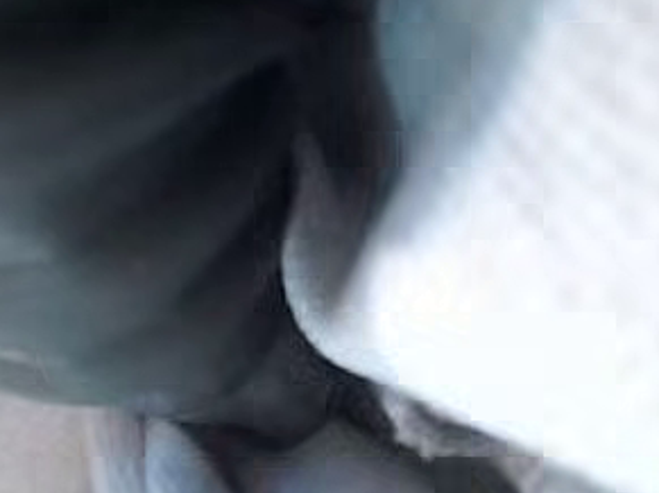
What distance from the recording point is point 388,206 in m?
0.07

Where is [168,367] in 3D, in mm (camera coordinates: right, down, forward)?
(-16, 12, 74)

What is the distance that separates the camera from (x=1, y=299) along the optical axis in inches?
2.68

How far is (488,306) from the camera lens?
6.0 centimetres

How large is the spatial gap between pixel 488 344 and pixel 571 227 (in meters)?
0.01

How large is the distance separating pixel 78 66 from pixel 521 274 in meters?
0.04

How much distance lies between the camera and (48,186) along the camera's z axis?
60 mm

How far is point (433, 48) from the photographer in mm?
62

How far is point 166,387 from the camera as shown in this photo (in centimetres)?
7.7

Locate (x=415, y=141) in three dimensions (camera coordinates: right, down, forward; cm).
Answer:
(0.8, -0.9, 6.5)

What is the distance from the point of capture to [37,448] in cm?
8.5

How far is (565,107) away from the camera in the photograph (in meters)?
0.05

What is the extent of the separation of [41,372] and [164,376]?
0.038 feet

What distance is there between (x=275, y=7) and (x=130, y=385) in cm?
4.0

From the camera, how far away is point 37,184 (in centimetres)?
6.0

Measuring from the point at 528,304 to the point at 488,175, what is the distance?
11 mm

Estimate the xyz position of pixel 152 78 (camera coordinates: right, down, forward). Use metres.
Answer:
(-0.013, -0.013, 0.060)
